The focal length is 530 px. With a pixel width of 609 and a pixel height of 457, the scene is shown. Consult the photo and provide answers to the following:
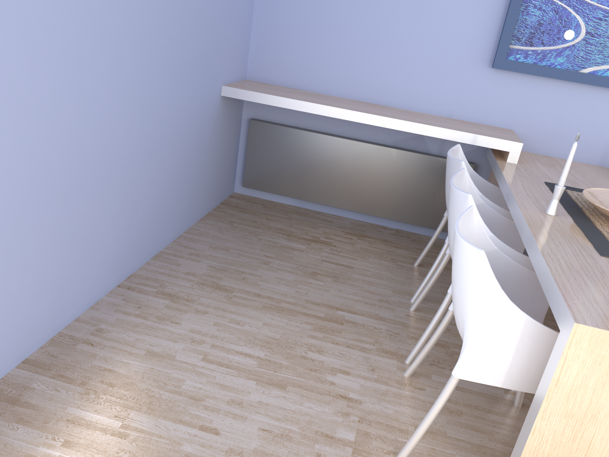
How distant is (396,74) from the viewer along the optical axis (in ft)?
11.4

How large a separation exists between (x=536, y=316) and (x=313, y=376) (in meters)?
0.88

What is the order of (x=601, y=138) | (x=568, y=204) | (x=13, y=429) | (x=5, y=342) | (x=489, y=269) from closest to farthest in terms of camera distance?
(x=489, y=269), (x=13, y=429), (x=5, y=342), (x=568, y=204), (x=601, y=138)

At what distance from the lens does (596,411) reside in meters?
1.41

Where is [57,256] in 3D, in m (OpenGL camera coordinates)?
(-0.94, -0.11, -2.02)

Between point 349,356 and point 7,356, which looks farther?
point 349,356

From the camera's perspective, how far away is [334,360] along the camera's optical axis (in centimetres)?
224

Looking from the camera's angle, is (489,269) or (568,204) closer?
(489,269)

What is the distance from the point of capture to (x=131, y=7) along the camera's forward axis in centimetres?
212

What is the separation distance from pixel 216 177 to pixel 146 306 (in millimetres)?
1344

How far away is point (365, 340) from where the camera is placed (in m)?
2.42

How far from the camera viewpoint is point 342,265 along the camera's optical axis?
3115mm

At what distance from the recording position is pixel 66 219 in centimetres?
202

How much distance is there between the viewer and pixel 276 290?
8.94 feet

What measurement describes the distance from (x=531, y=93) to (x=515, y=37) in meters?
0.37

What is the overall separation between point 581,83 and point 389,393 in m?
2.35

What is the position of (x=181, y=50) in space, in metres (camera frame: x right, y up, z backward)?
(-0.62, 0.89, -2.63)

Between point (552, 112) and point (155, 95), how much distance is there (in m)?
2.42

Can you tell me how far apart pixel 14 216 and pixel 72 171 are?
0.31 meters

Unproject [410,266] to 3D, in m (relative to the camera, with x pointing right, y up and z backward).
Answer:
(0.66, -0.23, -3.25)

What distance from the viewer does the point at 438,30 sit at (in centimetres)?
332

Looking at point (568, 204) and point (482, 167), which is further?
point (482, 167)

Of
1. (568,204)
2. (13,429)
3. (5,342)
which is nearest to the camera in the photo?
(13,429)
